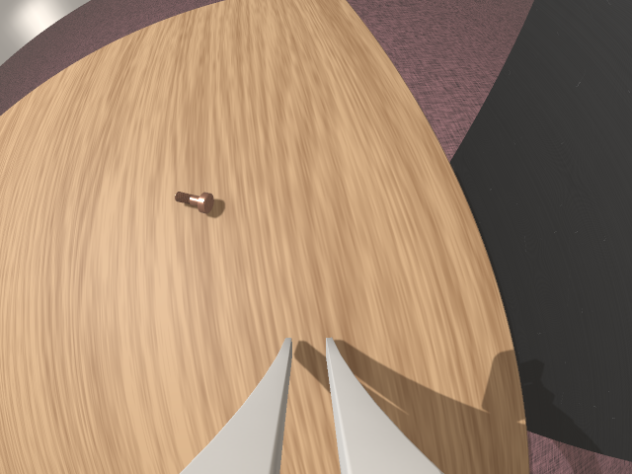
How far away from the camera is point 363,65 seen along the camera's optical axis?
19.4 cm

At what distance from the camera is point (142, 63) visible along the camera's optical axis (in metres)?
0.216

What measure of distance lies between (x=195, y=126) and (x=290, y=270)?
0.121m

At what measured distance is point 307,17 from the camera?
22.4 centimetres

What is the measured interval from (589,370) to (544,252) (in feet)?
0.833

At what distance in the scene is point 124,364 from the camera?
4.95 inches

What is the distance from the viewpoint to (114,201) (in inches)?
6.34

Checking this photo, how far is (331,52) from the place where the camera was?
0.658 feet

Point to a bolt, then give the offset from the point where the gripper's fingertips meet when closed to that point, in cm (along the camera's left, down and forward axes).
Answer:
[200,201], offset (5.7, -6.7, 2.0)

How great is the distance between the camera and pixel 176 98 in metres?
0.191

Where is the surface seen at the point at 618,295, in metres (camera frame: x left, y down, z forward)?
(-0.473, 0.091, 0.273)

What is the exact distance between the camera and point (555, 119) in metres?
0.350

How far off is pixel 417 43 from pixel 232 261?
5.445 ft

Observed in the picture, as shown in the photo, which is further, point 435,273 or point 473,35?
point 473,35

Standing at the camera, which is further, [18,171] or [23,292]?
[18,171]

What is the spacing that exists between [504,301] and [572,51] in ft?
1.892

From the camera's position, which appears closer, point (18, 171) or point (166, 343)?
point (166, 343)

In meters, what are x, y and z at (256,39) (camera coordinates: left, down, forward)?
(0.052, -0.175, 0.213)
